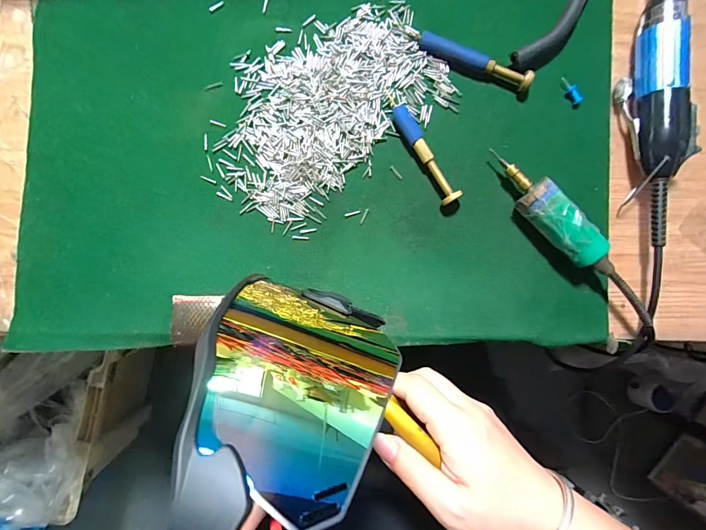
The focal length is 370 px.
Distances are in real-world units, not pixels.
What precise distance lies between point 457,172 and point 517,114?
6.5cm

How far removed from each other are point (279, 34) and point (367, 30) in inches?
2.56

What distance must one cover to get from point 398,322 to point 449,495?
0.110 metres

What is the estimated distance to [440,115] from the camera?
27.7 centimetres

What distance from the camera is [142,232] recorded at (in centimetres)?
26.5

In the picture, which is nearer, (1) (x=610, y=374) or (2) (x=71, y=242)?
(2) (x=71, y=242)

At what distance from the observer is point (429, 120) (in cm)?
27.6

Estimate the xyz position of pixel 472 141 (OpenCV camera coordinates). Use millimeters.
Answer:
(90, -93, 279)

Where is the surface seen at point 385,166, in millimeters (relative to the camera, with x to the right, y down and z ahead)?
(24, -73, 274)

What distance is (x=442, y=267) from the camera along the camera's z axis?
0.274 m

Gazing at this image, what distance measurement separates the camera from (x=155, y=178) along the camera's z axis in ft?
0.877

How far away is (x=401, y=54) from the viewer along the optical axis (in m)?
0.275

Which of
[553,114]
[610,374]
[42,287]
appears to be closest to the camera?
[42,287]

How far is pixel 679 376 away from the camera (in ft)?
2.195

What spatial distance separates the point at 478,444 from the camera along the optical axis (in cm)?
20.3

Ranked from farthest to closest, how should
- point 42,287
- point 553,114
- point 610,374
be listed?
point 610,374
point 553,114
point 42,287

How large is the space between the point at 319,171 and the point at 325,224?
39 millimetres

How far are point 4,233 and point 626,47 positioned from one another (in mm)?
486

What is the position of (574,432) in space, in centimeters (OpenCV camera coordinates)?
(66.7, 50.3, 110.8)

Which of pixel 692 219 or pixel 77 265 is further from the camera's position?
pixel 692 219

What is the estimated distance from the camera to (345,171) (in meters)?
0.271

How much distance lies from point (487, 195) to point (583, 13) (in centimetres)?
16.1

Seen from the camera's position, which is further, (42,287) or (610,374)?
(610,374)
